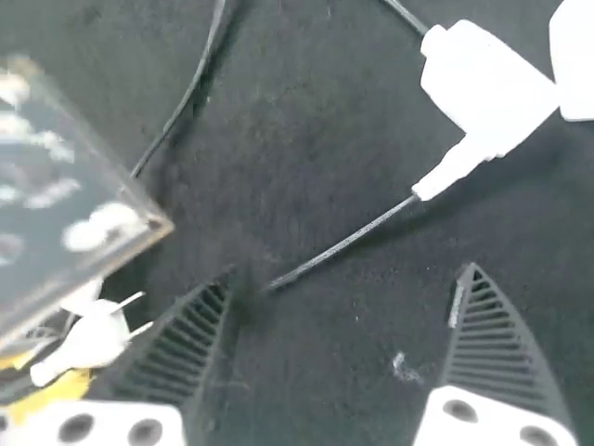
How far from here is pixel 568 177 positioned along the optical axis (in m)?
0.167

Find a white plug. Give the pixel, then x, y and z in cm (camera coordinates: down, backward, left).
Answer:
(483,87), at (-5.0, -16.3, -7.4)

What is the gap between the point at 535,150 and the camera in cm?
17.0

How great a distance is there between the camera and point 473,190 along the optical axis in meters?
0.170

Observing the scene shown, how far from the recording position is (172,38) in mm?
198

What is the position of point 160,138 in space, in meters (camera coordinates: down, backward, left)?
(-0.036, -0.191, 0.060)

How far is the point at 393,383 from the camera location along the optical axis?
16.4 centimetres

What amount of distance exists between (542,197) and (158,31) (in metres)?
0.183

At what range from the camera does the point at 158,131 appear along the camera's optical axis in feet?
0.630

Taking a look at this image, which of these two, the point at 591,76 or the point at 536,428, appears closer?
the point at 536,428

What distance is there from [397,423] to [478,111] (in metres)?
0.124

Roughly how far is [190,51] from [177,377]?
155 millimetres

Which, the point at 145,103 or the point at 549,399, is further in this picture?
the point at 145,103

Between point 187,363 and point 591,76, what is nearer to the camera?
point 187,363

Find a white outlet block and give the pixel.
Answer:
(575, 55)

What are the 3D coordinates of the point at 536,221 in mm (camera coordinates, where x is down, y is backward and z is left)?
(2, -166, -96)

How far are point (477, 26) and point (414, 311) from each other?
123 millimetres

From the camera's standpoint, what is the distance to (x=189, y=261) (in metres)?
0.181

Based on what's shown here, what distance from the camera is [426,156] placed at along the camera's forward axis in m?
0.174
